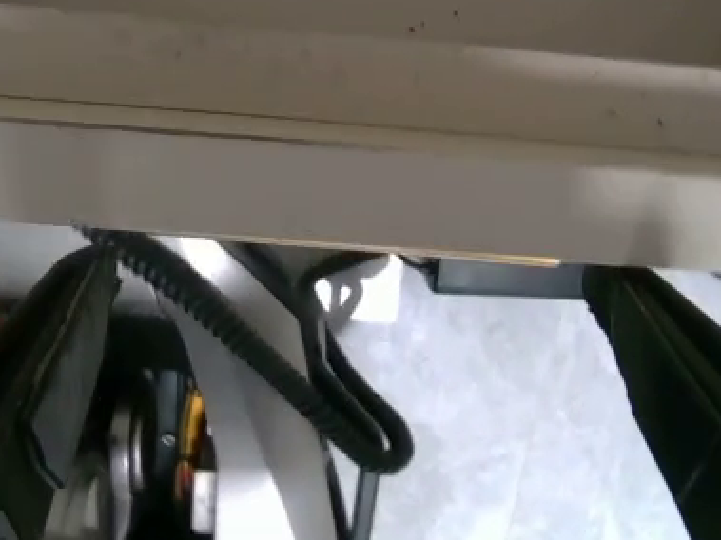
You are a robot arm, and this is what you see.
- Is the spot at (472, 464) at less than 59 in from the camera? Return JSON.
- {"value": true}
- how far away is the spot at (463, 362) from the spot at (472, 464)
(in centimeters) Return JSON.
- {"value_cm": 15.1}
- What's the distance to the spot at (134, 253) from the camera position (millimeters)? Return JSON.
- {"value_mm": 386}
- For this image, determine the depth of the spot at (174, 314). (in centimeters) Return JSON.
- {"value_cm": 41.9}
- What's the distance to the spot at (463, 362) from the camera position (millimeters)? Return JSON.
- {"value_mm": 735}
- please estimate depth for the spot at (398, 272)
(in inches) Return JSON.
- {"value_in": 26.8}
